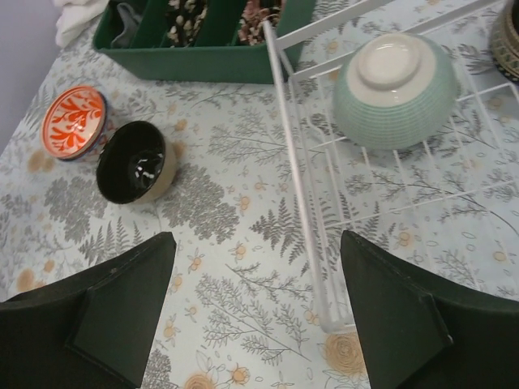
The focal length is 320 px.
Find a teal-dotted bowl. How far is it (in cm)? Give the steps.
Position in the image: (393, 101)
Opposite edges: (335, 88), (456, 94)
Apparent size = √((456 - 335)² + (94 - 88)²) = 121 px
Physical size ≈ 10.0 cm
Distance from the camera = focal length × physical size / apparent size = 320 × 10.0 / 121 = 26.4 cm
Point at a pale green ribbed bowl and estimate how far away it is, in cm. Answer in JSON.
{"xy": [397, 127], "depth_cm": 26.7}
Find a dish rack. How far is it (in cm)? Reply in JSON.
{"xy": [436, 202], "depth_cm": 30.7}
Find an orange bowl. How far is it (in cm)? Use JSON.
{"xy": [75, 119], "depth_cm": 49.9}
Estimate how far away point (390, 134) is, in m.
0.27
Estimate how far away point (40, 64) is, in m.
0.67
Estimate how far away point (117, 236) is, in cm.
45.5
